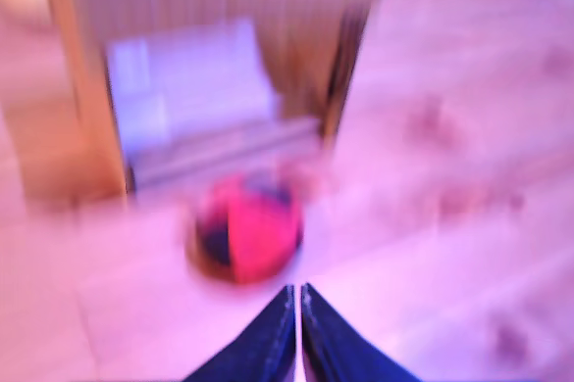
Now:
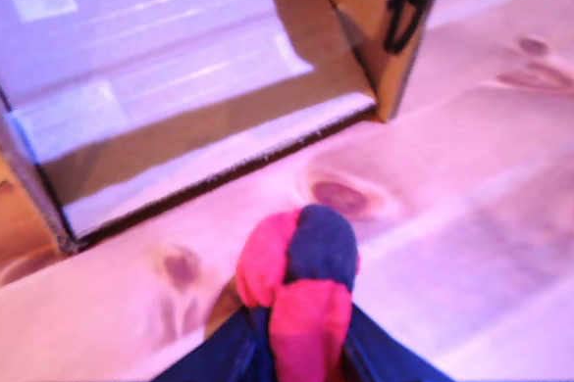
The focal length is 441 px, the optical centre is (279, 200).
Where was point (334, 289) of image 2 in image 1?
moved
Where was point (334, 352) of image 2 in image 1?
on the gripper
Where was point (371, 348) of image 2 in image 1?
on the gripper
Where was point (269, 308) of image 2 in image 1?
on the gripper
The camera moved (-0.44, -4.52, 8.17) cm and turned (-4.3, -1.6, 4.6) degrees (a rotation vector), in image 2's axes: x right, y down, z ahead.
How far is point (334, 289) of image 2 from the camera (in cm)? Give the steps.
In image 1: it moved, so can't triangulate
Depth ≈ 10.0 cm
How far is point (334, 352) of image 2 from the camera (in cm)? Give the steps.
In image 1: it moves with the camera, so can't triangulate
Depth ≈ 9.3 cm
